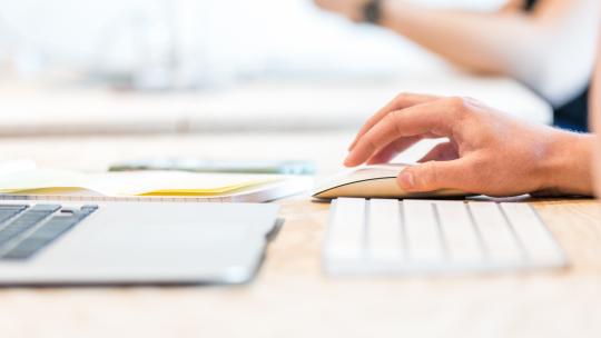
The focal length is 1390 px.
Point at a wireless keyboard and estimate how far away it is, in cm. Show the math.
Position in the image: (436, 238)
Edge pixels: (327, 234), (557, 242)
Apparent size = √((557 − 327)² + (242 − 234)²) = 230 px
Physical size ≈ 12.4 cm
Distance from the camera = focal length × physical size / apparent size = 1390 × 12.4 / 230 = 74.9 cm
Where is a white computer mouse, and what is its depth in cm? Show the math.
Position in the image: (374, 185)
Edge pixels: (317, 186), (472, 194)
Apparent size = √((472 − 317)² + (194 − 186)²) = 155 px
Physical size ≈ 9.9 cm
Distance from the camera = focal length × physical size / apparent size = 1390 × 9.9 / 155 = 88.8 cm
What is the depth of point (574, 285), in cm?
69.7
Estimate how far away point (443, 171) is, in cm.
87.4
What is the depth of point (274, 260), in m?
0.742
